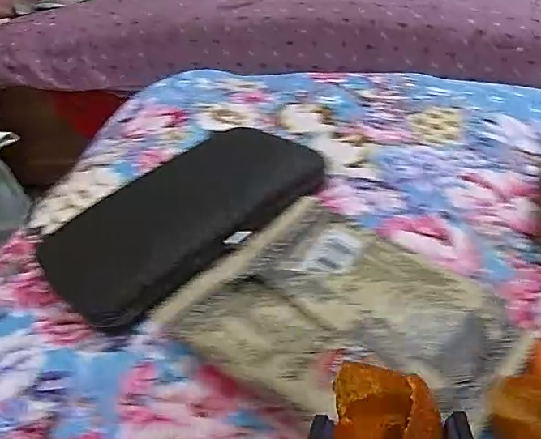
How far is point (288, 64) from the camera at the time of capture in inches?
37.33

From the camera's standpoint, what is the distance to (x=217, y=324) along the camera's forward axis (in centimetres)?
18.3

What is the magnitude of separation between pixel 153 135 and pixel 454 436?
300 mm

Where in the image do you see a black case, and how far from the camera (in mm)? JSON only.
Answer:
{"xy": [182, 226], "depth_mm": 235}

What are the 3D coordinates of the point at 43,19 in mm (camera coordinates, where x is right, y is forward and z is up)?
(-627, 1172, 545)

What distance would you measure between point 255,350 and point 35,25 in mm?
1289

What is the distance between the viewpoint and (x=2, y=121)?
48.34 inches

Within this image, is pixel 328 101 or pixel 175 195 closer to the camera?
pixel 175 195

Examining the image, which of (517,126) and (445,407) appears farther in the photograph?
(517,126)

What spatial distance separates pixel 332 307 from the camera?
183mm

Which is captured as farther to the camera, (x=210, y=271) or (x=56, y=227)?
(x=56, y=227)

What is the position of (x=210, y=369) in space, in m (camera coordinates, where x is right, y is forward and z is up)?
(-0.023, 0.179, -0.054)

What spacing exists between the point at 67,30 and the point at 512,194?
114.5 cm

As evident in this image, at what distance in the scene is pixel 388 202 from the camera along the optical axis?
0.26 metres

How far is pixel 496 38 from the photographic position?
80.4cm

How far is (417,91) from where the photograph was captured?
368 mm

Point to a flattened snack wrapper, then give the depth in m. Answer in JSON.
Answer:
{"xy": [356, 311], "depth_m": 0.181}

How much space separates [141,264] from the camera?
217mm

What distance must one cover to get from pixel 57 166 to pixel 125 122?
1.00 m
